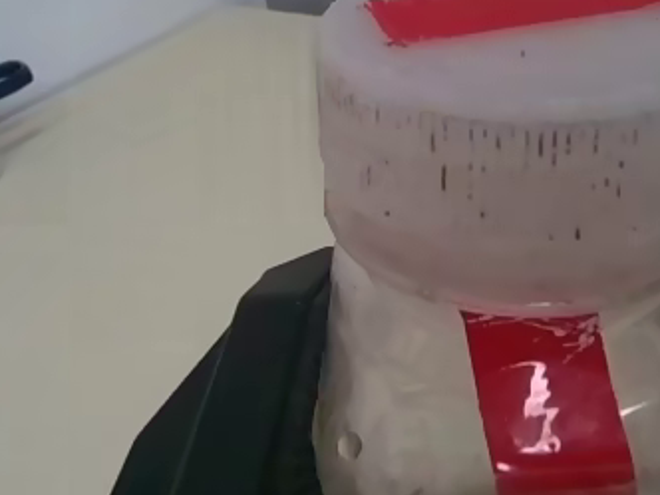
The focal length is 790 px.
<question>Need depth of pixel (x=380, y=446) from the camera.</question>
<answer>68 millimeters.</answer>
<question>Depth check: which is nearer the camera, pixel (x=243, y=0) or pixel (x=436, y=400)?</question>
<answer>Pixel (x=436, y=400).</answer>
<question>Which has the larger distance to the camera, pixel (x=541, y=189) or pixel (x=263, y=315)?</question>
<answer>Pixel (x=263, y=315).</answer>
<question>Could you estimate how far pixel (x=384, y=158) is from the camera?</question>
<answer>62 millimeters.</answer>
<question>What's the z-distance of pixel (x=215, y=396) from the camera?</question>
<answer>71 millimeters.</answer>
